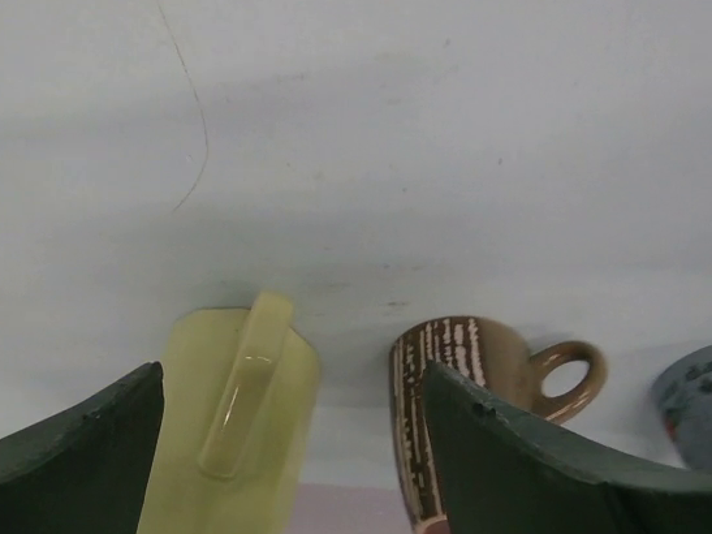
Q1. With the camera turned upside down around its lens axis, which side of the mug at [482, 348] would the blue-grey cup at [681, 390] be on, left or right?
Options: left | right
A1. left

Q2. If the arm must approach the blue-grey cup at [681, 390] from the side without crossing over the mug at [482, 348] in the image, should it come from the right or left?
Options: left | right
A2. right

